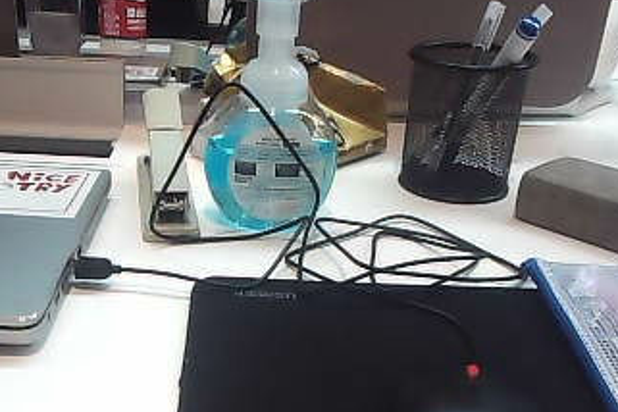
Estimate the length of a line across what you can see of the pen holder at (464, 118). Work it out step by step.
True span: about 7.8 cm
Edge pixels: (409, 115), (515, 131)
Apparent span = sqrt((515 - 409)^2 + (131 - 115)^2) = 107 px
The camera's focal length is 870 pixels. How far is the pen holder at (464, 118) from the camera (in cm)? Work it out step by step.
Depth = focal length * true span / apparent span = 870 * 7.8 / 107 = 63.4 cm
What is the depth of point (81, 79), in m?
0.76
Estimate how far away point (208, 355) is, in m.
0.44
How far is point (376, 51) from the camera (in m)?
0.78
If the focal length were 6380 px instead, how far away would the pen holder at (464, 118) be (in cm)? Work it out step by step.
Depth = focal length * true span / apparent span = 6380 * 7.8 / 107 = 465.1 cm
